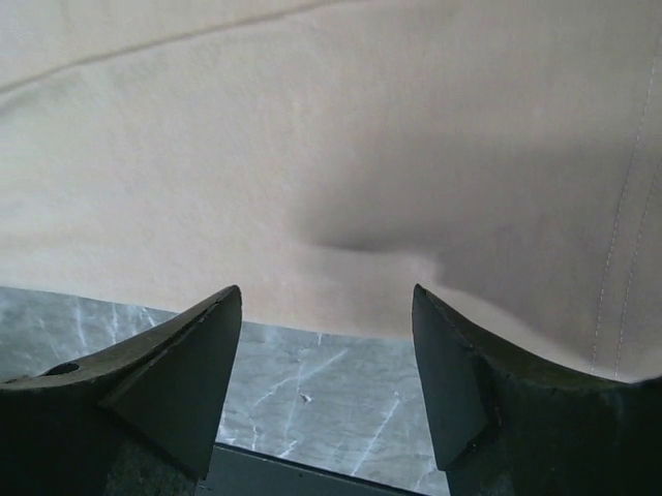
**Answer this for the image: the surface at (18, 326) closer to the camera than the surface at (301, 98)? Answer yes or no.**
No.

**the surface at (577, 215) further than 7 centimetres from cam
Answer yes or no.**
Yes.

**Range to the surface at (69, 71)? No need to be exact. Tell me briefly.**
17 centimetres.

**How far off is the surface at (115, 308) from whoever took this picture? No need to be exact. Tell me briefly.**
Roughly 25 centimetres from the viewpoint.

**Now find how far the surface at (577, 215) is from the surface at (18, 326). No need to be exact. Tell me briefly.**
About 37 centimetres.

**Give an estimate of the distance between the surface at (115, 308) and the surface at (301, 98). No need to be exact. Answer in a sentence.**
The distance is about 19 centimetres.

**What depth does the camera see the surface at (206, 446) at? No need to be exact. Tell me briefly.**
Depth: 11 centimetres.

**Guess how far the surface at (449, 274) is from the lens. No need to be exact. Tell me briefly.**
Looks like 16 centimetres.

